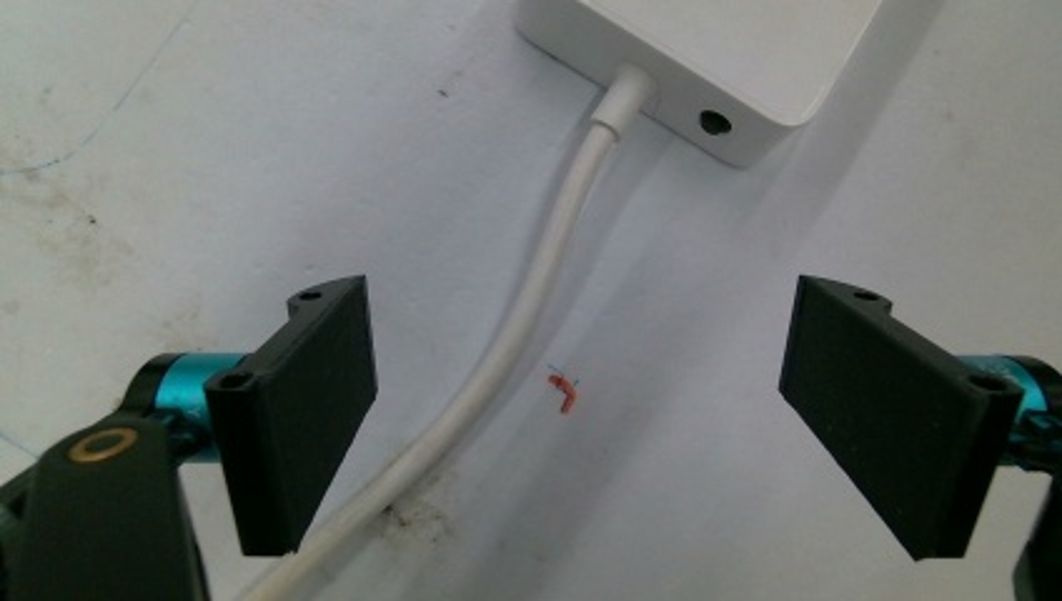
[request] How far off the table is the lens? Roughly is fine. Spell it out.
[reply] fifteen centimetres
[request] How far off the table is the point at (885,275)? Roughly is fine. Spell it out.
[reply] zero centimetres
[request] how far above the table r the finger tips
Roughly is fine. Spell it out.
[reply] four centimetres
